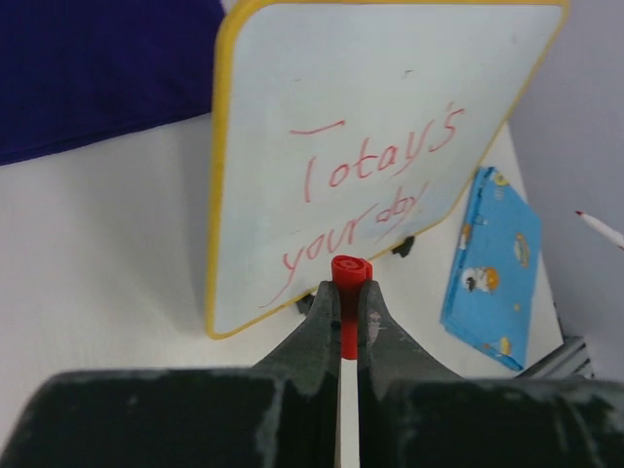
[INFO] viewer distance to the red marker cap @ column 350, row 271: 136 mm
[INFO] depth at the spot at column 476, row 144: 439 mm
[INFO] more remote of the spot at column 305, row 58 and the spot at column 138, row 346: the spot at column 138, row 346
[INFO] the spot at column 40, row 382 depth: 313 mm
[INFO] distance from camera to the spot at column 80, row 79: 357 mm
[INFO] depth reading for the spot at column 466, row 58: 303 mm
